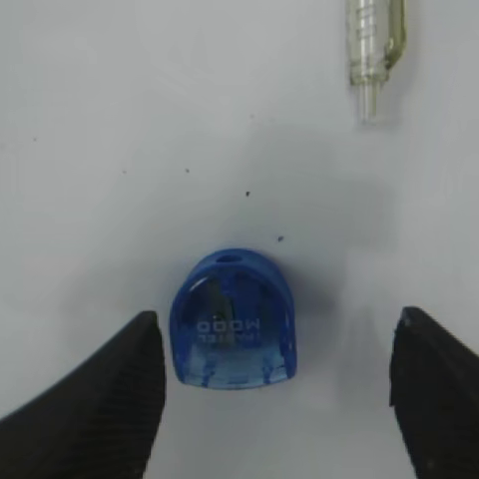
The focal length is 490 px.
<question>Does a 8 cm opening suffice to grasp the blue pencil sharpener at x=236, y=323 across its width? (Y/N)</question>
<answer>Y</answer>
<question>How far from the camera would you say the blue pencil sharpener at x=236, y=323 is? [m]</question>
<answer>0.138</answer>
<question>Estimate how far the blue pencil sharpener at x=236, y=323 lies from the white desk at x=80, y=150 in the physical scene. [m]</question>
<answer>0.070</answer>
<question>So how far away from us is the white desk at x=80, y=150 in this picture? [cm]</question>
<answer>14.9</answer>
